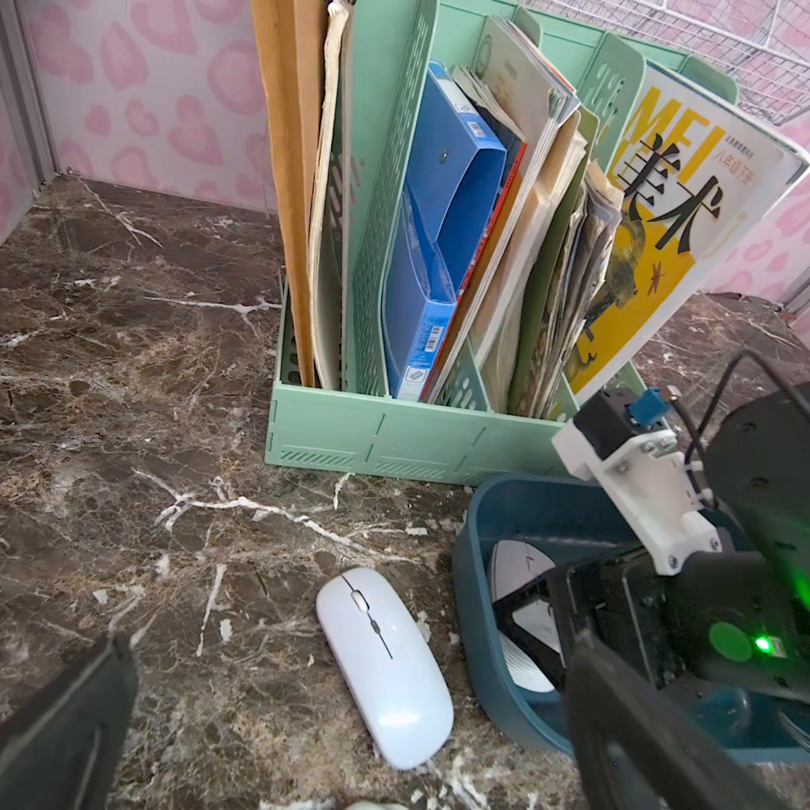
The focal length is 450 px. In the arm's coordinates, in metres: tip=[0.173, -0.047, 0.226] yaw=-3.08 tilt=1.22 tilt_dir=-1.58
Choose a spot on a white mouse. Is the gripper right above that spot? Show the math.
White mouse: pixel (372, 634)
Where the gripper would land: (265, 776)
Gap right in the picture ≈ 0.057 m
Gap up in the picture ≈ 0.067 m
Picture right, in the arm's axes = (cos(yaw), sin(yaw)) = (cos(-3.08), sin(-3.08)) = (-0.998, -0.062)
Picture up, in the arm's axes = (-sin(yaw), cos(yaw)) = (0.062, -0.998)
Move = gap right × picture right + gap up × picture up = 0.057 × (-0.998, -0.062) + 0.067 × (0.062, -0.998) = (-0.053, -0.070) m
Target = tip + move = (0.173, -0.047) + (-0.053, -0.070) = (0.120, -0.117) m
Length of the move = √((-0.053)² + (-0.070)²) = 0.088 m
Lined up (within 0.02 m)? 0.088 ≥ 0.02, so no
